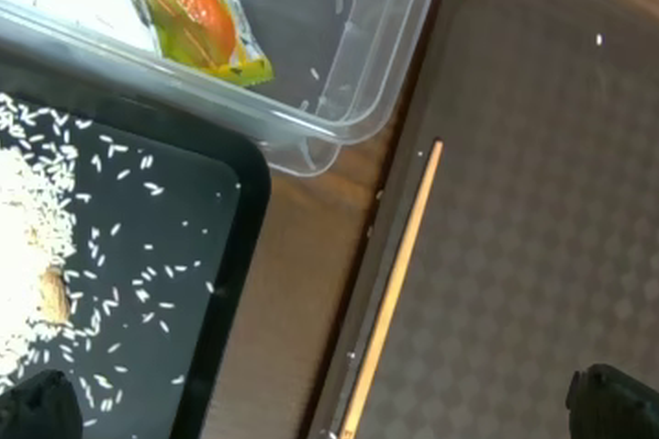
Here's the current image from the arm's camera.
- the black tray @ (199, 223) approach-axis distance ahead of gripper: 20 cm
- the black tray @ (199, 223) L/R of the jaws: left
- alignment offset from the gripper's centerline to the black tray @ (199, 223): left 6 cm, down 8 cm
